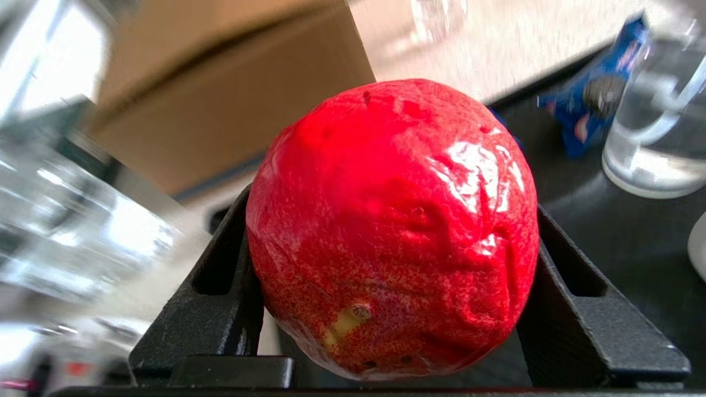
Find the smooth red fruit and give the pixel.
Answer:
(386,220)

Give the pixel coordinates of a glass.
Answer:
(656, 121)

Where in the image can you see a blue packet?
[595,105]

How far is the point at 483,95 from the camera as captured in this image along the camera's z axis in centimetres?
36.0

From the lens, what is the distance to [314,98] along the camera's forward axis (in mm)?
378

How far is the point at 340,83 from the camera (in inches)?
14.63
